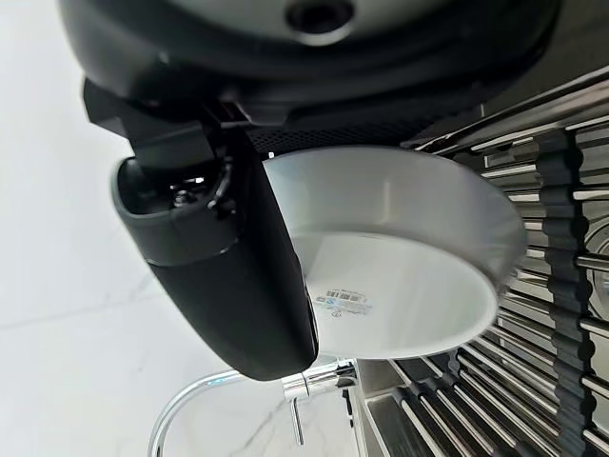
ok so the spot at pixel [525, 252] and the spot at pixel [243, 112], which one is further away from the camera in this shot
=> The spot at pixel [525, 252].
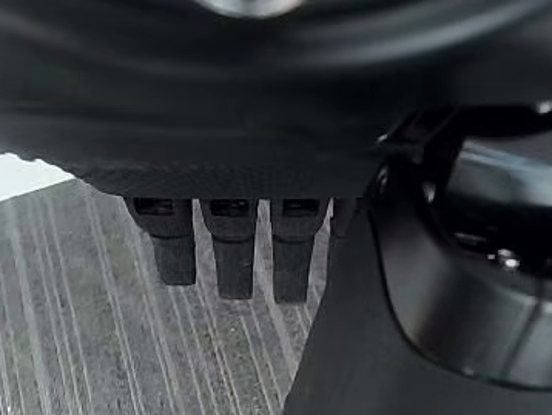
ok so the spot at pixel [104, 347] and the spot at pixel [407, 91], which one is further away from the camera in this shot
=> The spot at pixel [104, 347].
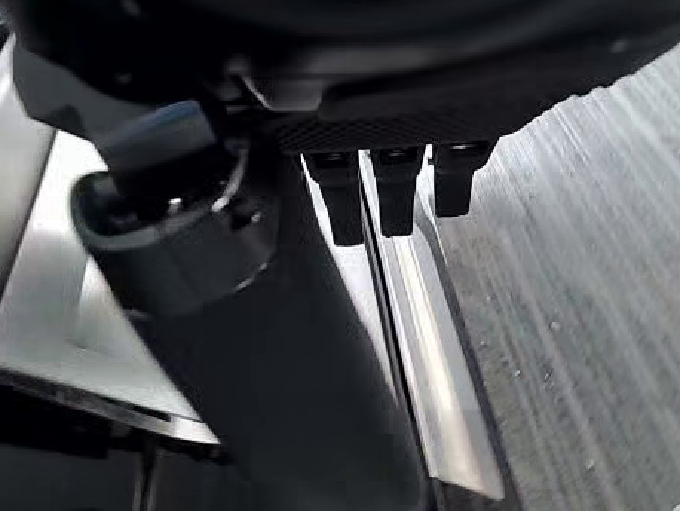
ok so the spot at pixel [146, 271] and the spot at pixel [276, 376], which one is further away from the camera in this shot
=> The spot at pixel [276, 376].
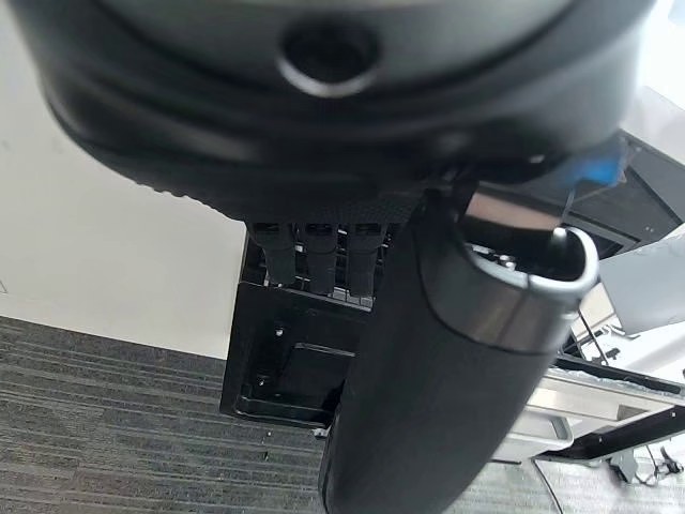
ok so the spot at pixel [18, 475] and the spot at pixel [317, 216], which one is further away from the camera in this shot
=> The spot at pixel [18, 475].
